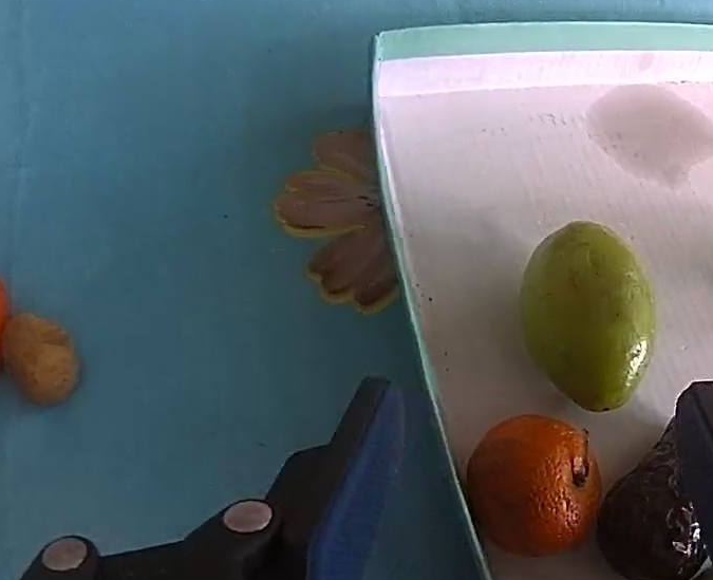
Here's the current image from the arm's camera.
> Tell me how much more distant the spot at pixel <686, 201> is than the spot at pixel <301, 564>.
Roughly 5.5 inches
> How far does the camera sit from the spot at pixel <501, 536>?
Roughly 5.8 inches
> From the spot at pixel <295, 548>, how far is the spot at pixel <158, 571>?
Roughly 0.8 inches
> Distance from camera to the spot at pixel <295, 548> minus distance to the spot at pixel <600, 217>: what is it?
Roughly -5.2 inches
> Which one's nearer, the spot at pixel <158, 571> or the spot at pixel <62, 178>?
The spot at pixel <158, 571>
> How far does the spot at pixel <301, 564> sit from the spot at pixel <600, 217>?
Roughly 6.9 inches
